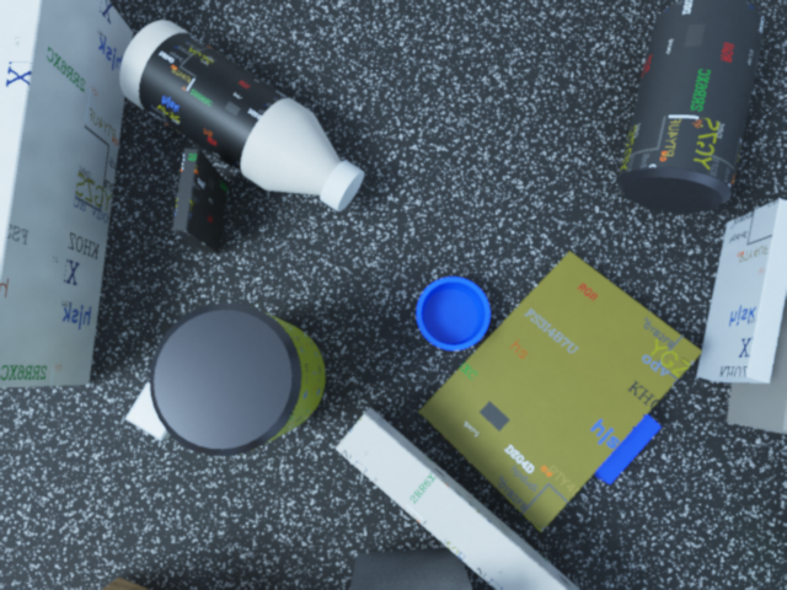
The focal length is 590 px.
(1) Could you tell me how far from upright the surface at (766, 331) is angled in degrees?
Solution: 90 deg
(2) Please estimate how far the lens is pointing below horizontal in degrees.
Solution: 82 deg
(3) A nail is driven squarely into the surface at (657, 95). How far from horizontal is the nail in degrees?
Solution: 32 deg
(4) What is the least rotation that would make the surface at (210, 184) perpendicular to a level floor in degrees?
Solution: 0 deg
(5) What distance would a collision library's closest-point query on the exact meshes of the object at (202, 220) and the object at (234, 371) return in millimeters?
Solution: 54mm
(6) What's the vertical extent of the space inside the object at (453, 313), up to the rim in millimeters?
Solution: 18mm
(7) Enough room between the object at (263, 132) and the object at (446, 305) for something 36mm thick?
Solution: Yes
